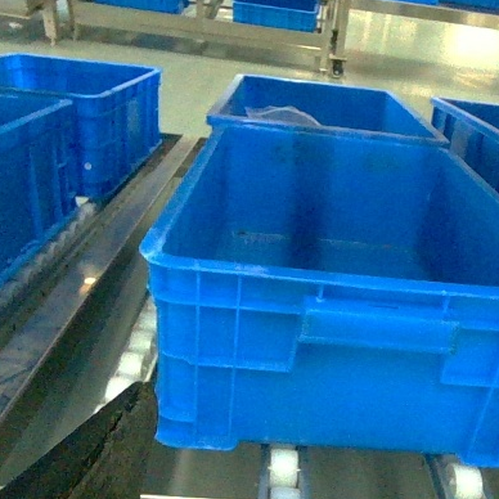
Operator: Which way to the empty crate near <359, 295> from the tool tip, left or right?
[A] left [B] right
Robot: B
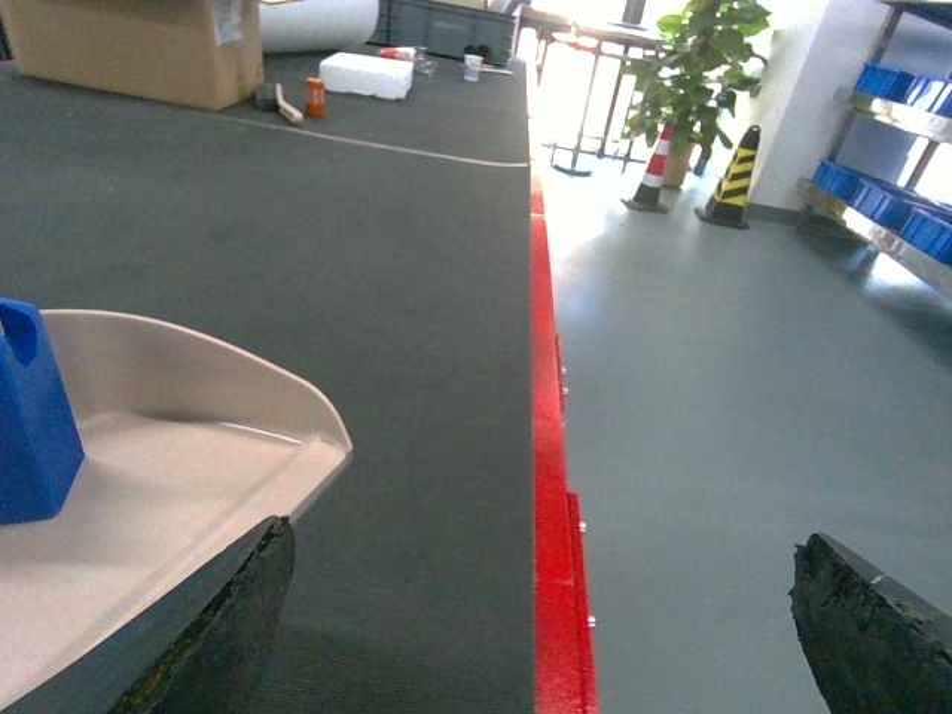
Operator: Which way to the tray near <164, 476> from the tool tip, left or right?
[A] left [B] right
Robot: A
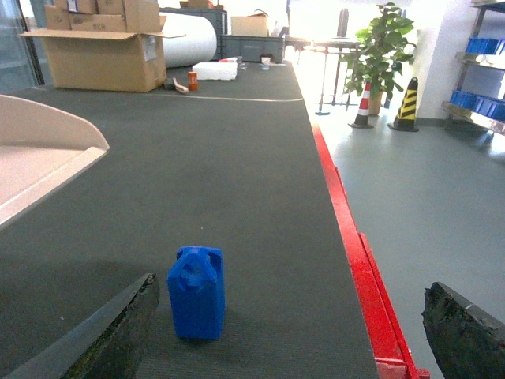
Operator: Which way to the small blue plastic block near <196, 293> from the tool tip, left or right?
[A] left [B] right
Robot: A
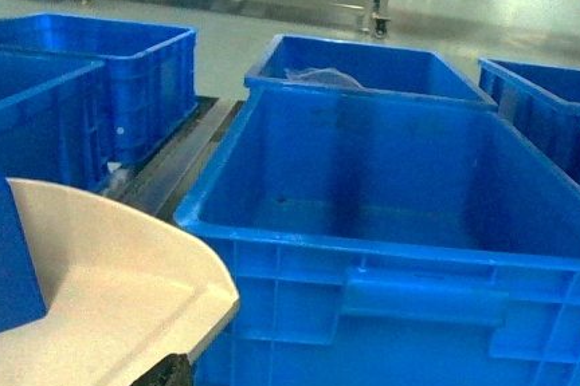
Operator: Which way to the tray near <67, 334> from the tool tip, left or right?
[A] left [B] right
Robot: A
